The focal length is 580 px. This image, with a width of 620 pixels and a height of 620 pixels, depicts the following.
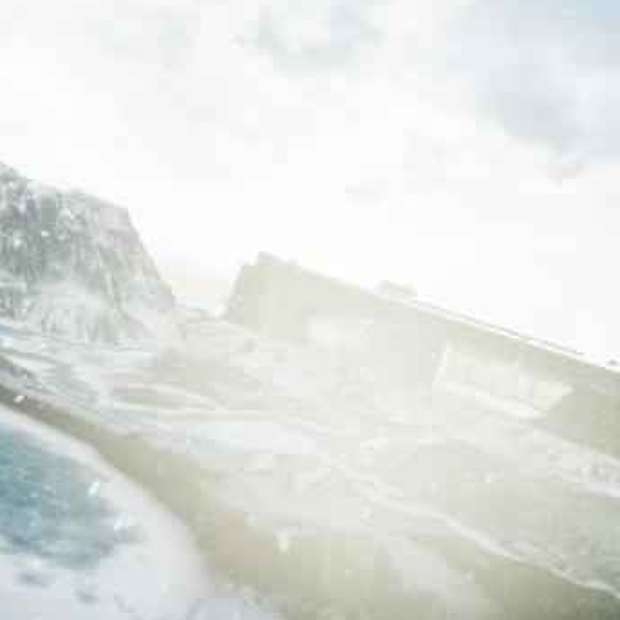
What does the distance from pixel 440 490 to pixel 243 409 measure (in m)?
7.19

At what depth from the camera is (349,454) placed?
18.1 metres

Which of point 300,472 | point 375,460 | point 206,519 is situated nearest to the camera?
point 206,519

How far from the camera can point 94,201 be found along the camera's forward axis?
33.3 meters

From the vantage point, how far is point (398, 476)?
55.1 feet

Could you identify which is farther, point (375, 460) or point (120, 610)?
point (375, 460)

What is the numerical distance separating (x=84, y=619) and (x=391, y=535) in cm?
630

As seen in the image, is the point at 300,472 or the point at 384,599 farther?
the point at 300,472

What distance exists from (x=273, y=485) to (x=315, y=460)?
10.9 feet

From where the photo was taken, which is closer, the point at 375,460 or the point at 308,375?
the point at 375,460

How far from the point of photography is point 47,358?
63.1 feet

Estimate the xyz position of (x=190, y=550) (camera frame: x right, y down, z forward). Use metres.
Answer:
(-1.91, 3.95, 9.68)

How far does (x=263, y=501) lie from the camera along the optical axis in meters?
11.7

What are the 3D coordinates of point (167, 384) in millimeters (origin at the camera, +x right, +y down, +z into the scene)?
(-4709, 2526, 19937)

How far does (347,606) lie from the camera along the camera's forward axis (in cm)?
846

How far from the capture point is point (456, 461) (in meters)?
17.8

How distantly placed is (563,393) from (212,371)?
20.0 m

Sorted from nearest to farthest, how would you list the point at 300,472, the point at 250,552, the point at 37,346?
the point at 250,552, the point at 300,472, the point at 37,346

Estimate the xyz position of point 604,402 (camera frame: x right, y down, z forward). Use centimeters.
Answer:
(1602, 506, 3005)

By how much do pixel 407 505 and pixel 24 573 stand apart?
9.57 m

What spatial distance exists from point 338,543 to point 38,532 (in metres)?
4.75

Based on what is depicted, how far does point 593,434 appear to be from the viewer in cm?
3013

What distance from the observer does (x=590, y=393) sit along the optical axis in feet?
99.5
